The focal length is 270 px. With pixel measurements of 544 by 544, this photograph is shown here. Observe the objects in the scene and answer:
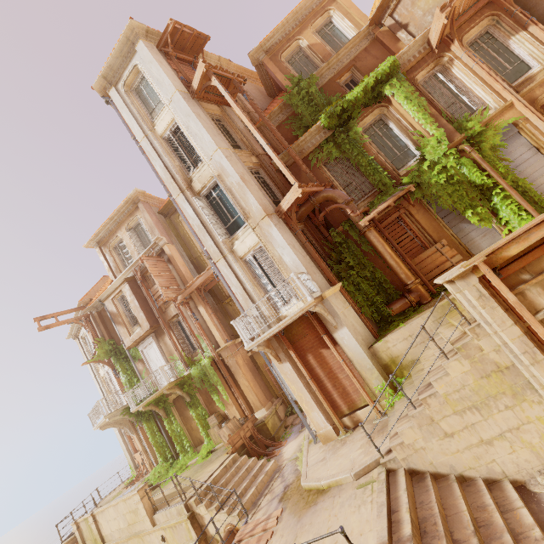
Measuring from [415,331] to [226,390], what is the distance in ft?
37.8

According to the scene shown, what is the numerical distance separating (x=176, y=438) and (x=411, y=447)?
51.0ft

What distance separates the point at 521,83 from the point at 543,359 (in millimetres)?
11484

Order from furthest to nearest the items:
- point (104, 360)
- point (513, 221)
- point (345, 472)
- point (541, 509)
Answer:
point (104, 360) > point (513, 221) > point (345, 472) > point (541, 509)

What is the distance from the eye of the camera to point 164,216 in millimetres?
20406

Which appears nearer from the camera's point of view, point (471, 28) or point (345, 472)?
point (345, 472)

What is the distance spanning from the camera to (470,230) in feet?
36.3

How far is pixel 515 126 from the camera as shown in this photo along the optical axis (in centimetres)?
1076

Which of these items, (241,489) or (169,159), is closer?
(241,489)

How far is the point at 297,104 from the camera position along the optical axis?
15.3 m

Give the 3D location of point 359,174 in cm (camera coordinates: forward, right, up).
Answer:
(1259, 407, 450)

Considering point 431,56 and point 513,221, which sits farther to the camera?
point 431,56

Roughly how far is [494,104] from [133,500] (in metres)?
22.6

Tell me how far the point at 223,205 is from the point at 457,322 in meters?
9.98

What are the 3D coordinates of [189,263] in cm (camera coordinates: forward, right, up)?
(1920, -579, 57)

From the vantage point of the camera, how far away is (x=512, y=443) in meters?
6.14

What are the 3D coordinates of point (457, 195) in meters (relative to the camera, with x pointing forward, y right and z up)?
(10.65, 7.27, 2.98)

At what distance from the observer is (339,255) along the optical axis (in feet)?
39.5

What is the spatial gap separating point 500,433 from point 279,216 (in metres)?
9.31

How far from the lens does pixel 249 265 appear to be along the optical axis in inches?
471

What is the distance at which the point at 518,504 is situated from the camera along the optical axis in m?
5.52

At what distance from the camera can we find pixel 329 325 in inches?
390

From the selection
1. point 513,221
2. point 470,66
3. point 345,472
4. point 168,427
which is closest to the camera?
point 345,472
